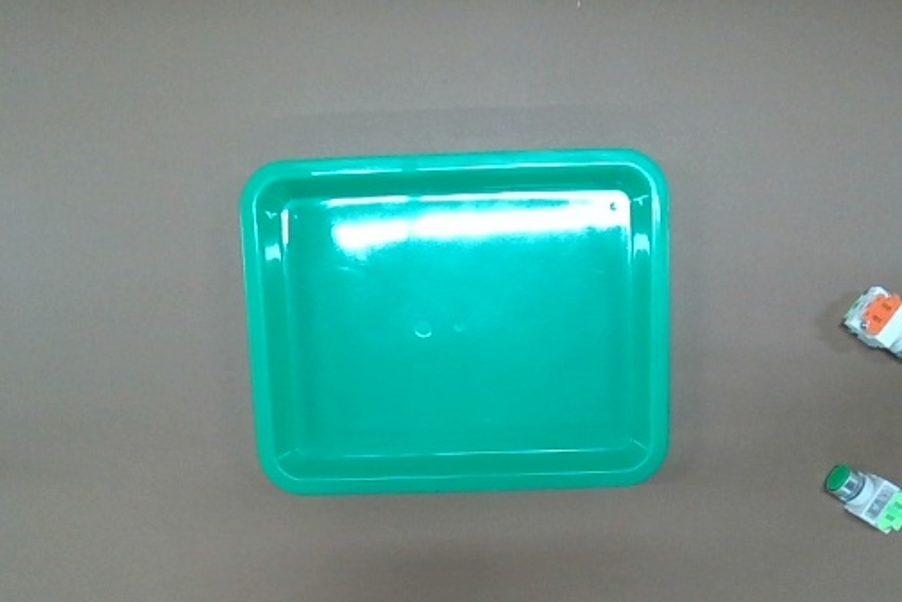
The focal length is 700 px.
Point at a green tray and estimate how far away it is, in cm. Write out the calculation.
Location: (459, 310)
Opposite edges: (249, 329), (666, 315)
Apparent size = sqrt((666 - 249)^2 + (329 - 315)^2) = 417 px
Real size ≈ 32.9 cm
Depth = focal length * real size / apparent size = 700 * 32.9 / 417 = 55.2 cm
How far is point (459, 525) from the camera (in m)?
0.596
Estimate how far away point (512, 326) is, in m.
0.574
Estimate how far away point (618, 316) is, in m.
0.572
